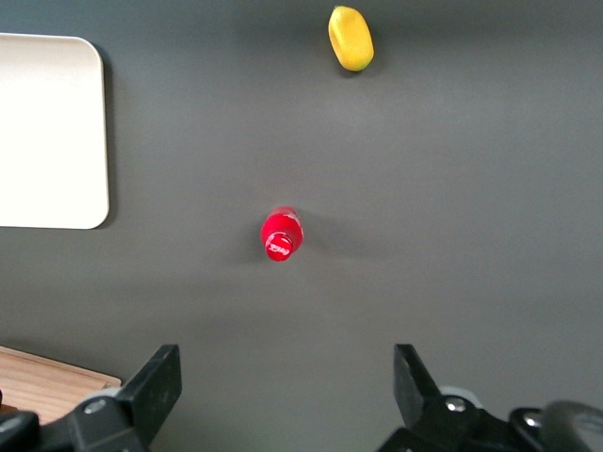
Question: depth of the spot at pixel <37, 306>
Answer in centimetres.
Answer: about 56.0 centimetres

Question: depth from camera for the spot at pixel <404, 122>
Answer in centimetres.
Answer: about 53.7 centimetres

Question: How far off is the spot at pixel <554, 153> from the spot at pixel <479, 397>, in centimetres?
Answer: about 41.1 centimetres

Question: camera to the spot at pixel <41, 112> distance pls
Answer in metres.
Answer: about 0.519 metres

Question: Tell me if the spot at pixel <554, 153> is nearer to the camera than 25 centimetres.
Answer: no

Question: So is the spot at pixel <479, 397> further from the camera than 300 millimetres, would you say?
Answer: yes

